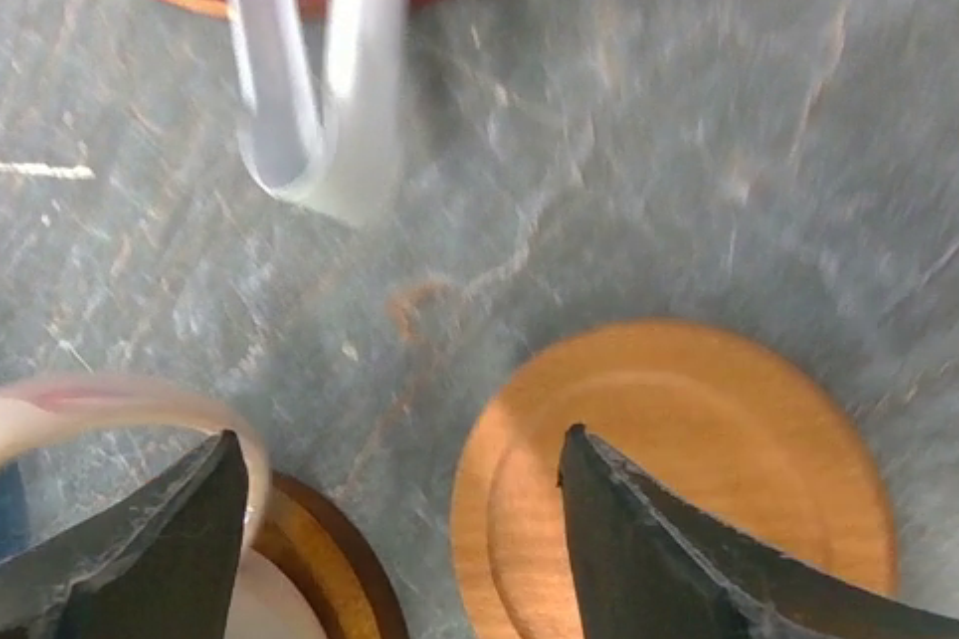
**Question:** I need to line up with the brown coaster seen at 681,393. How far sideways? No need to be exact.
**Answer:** 5 cm right, approximately.

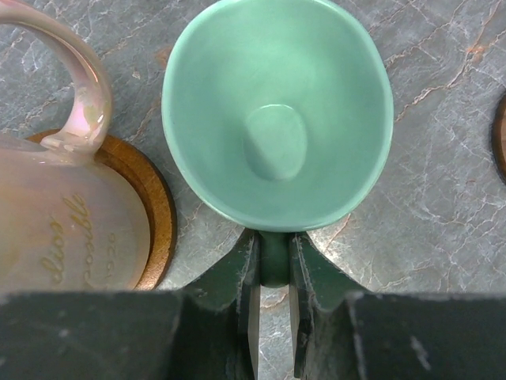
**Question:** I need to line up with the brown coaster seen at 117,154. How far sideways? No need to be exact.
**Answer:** 8 cm left, approximately.

